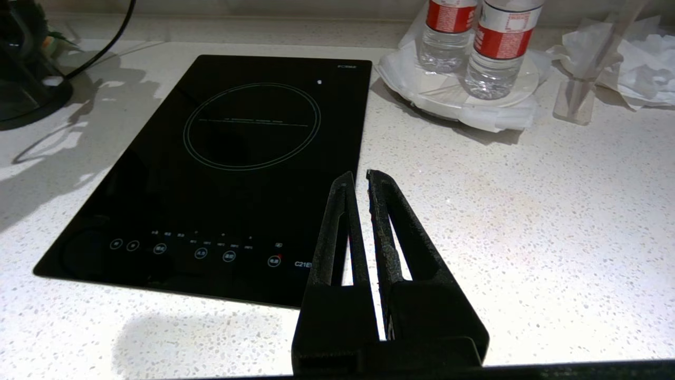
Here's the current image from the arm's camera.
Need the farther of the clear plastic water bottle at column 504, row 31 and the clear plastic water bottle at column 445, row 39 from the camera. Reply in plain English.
The clear plastic water bottle at column 445, row 39.
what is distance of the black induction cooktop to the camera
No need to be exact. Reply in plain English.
I'd say 394 mm.
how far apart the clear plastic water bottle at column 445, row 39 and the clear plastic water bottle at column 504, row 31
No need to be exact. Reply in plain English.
90 mm or so.
